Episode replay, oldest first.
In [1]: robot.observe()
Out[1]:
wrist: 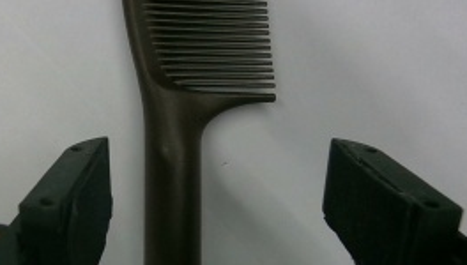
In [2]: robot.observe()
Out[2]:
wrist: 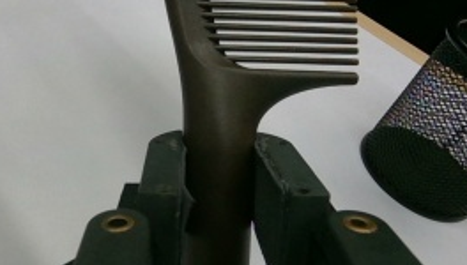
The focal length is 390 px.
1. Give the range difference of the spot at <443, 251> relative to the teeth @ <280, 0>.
Approximately 157 mm.
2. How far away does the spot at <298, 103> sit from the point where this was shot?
Approximately 309 mm.
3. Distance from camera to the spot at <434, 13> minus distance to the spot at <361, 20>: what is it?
Approximately 1022 mm.
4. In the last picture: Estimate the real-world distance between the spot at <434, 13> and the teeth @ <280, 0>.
Approximately 1708 mm.
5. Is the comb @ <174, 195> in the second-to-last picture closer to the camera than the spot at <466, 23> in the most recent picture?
Yep.
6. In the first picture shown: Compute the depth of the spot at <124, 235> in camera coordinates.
Approximately 131 mm.
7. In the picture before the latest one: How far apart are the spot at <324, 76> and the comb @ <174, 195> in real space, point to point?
Approximately 70 mm.
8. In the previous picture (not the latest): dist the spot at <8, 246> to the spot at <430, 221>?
Approximately 71 mm.
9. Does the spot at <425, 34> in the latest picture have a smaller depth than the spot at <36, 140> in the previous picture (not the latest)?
Nope.
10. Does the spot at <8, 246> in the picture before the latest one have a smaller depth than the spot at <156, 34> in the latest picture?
Yep.
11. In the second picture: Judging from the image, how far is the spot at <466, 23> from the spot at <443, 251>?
Approximately 136 mm.
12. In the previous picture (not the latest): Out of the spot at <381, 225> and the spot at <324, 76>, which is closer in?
The spot at <381, 225>.
